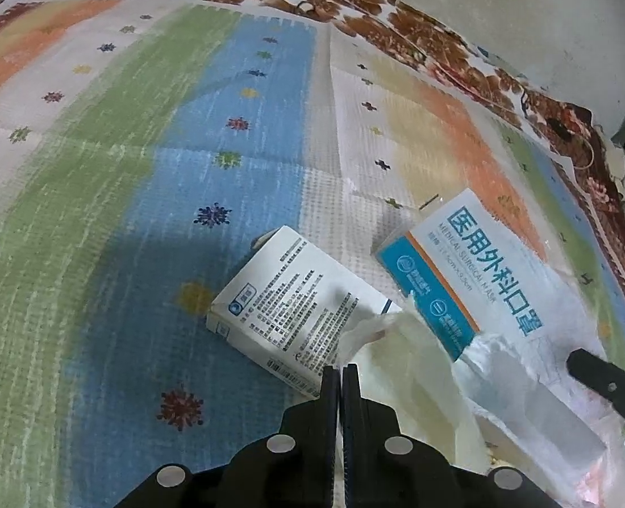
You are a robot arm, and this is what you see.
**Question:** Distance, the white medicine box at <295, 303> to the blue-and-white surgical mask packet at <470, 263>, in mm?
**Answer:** approx 121 mm

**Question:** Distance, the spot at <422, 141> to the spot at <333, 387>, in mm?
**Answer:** approx 367 mm

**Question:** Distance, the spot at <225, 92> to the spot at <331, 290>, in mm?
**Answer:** approx 244 mm

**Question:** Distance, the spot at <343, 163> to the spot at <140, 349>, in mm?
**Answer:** approx 226 mm

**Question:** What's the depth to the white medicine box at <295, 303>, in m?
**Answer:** Approximately 0.179 m.

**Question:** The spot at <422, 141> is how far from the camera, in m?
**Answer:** Looks like 0.397 m.

